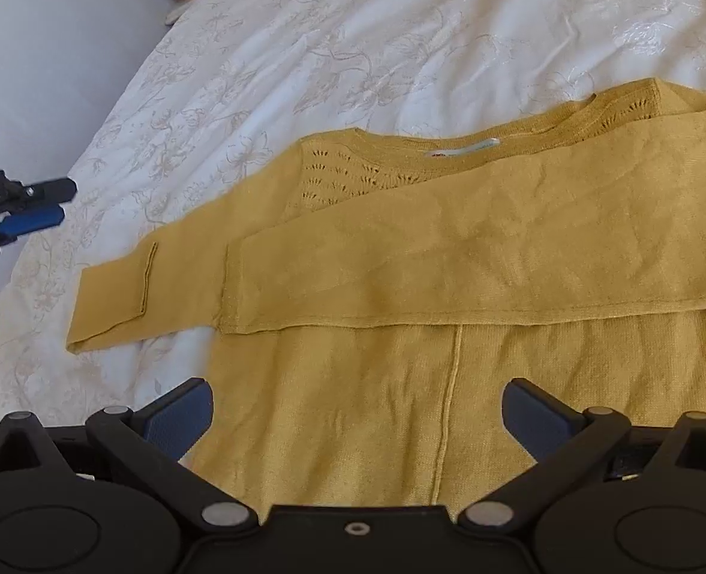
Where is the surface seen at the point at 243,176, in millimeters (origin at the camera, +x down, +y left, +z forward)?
(-113, 113, 437)

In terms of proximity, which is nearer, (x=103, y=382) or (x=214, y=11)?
(x=103, y=382)

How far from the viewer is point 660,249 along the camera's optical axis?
20.6 cm

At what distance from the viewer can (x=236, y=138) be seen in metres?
0.48

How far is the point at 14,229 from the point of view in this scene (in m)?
0.22

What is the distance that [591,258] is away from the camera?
226 mm

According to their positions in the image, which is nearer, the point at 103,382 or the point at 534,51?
the point at 534,51

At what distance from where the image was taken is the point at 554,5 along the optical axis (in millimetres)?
333

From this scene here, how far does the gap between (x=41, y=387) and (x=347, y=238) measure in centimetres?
42.1

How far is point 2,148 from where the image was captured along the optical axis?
103.6 centimetres

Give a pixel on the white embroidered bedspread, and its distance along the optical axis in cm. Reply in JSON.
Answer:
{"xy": [414, 7], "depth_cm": 44.9}

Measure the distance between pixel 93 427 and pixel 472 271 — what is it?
0.741 feet

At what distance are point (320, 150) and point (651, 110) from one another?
0.28 metres

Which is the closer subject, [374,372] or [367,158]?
[374,372]

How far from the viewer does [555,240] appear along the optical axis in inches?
9.57

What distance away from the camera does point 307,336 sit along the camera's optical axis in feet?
1.00

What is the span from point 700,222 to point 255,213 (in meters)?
0.35

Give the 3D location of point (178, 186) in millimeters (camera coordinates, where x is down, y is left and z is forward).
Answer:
(-119, 208, 492)
